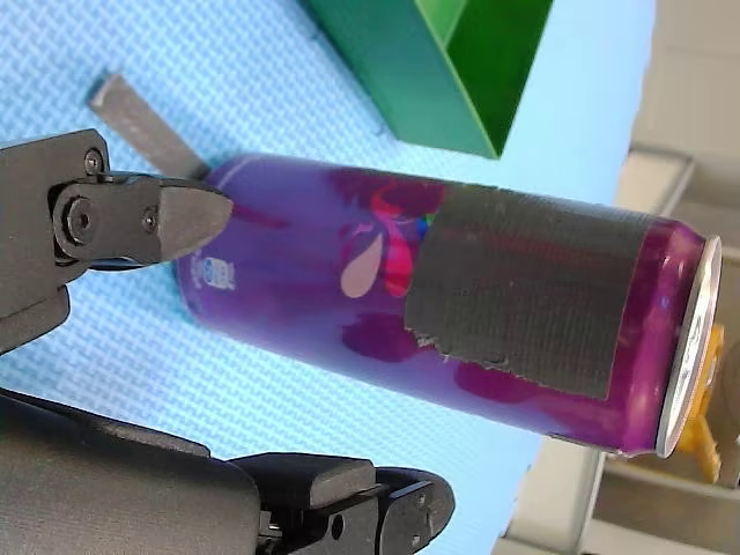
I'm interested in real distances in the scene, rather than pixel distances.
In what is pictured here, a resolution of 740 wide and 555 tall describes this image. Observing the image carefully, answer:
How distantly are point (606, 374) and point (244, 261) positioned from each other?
9.4 cm

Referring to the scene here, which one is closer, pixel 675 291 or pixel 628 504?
pixel 675 291

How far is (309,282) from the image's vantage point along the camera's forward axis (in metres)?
0.20

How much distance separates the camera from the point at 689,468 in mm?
1658

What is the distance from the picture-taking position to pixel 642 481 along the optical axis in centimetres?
172.9

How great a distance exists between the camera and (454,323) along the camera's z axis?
0.17m

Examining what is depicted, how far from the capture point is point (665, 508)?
1675 millimetres

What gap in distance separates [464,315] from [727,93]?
6.554ft

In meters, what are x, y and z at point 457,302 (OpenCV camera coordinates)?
(0.025, 0.012, 0.175)

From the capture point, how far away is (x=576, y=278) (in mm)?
162

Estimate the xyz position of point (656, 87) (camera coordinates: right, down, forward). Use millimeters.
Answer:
(831, -409, 2004)

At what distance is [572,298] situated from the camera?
0.529 ft

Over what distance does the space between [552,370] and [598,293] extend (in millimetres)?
18

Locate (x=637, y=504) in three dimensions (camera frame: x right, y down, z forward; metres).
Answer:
(0.693, 0.599, 1.716)

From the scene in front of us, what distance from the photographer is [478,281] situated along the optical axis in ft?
0.57

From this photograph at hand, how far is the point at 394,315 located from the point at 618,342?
0.05 meters

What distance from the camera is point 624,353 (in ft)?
0.51

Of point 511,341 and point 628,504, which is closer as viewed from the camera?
point 511,341
